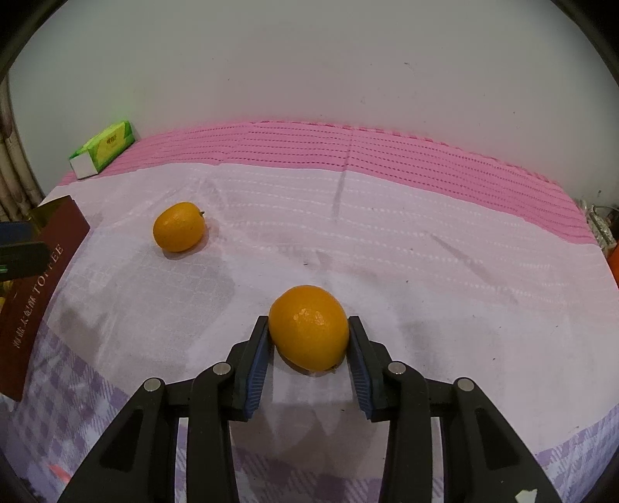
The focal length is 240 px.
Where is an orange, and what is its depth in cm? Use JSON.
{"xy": [308, 324], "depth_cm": 9.8}
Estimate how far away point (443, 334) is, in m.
0.119
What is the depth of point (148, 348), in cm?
11.4
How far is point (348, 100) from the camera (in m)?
0.288
